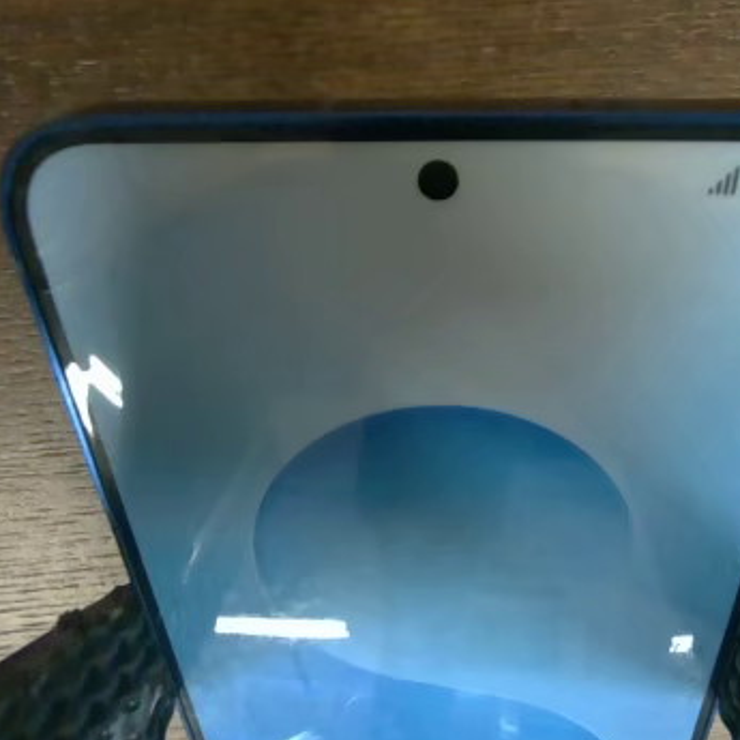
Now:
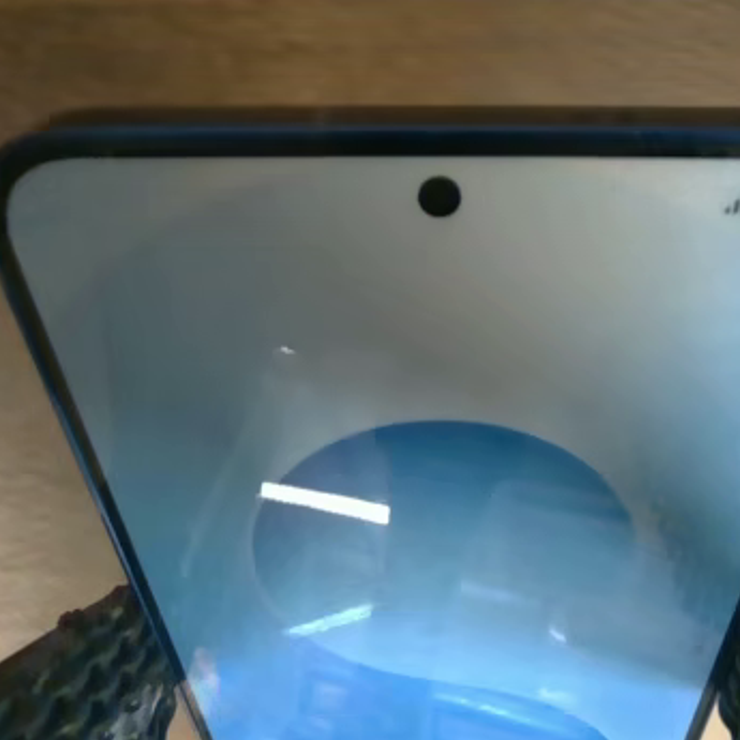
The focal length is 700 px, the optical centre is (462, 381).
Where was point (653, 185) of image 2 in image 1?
moved
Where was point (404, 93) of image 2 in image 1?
[672, 88]
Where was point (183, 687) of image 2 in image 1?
moved
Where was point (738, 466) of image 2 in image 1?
moved
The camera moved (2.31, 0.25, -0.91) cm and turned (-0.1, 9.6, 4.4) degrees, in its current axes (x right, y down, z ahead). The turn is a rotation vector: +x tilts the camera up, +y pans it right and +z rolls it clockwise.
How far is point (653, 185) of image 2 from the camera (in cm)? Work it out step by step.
In image 1: it moved, so can't triangulate
Estimated depth ≈ 5.5 cm
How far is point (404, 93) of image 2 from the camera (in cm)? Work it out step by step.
In image 1: (672, 88)
Lens distortion: small
Without the rotation = (672, 88) rotated by (0.1, -9.6, -4.4) degrees = (527, 86)
Parallax in x = 527 - 404 = 123 px
Pixels from centre = 527 - 462 = 65 px
Depth = (focal length · move right - pixels from centre · move ahead) / parallax = (700 · 2.31 - 65 · (-0.91)) / 123 = (1617 - (-59.15)) / 123 = 1676.15 / 123 = 13.6 cm
